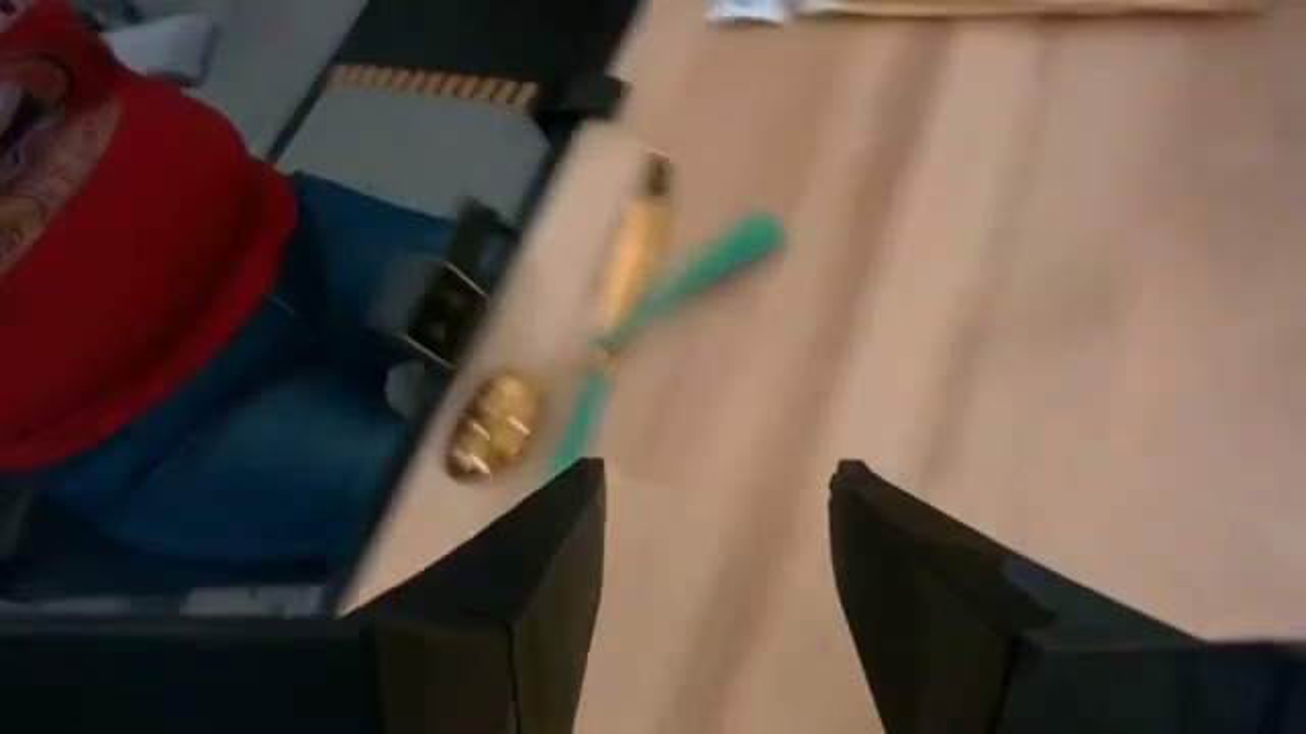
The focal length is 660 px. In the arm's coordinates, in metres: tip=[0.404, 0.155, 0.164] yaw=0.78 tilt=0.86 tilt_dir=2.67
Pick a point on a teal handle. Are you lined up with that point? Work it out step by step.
Teal handle: pixel (749, 241)
Spot straight below the gripper: (830, 595)
Offset right in the picture ~ -0.019 m
Offset up in the picture ~ 0.158 m
Picture right, in the arm's axes = (cos(yaw), sin(yaw)) = (cos(0.78), sin(0.78)) = (0.711, 0.703)
Picture up, in the arm's axes = (-sin(yaw), cos(yaw)) = (-0.703, 0.711)
Move = offset right * picture right + offset up * picture up = -0.019 * (0.711, 0.703) + 0.158 * (-0.703, 0.711) = (-0.125, 0.099) m
Goal = tip + move = (0.404, 0.155) + (-0.125, 0.099) = (0.279, 0.254) m
Distance to move = sqrt((-0.125)**2 + 0.099**2) = 0.159 m
Lined up (within 0.02 m)? 0.159 >= 0.02, so no
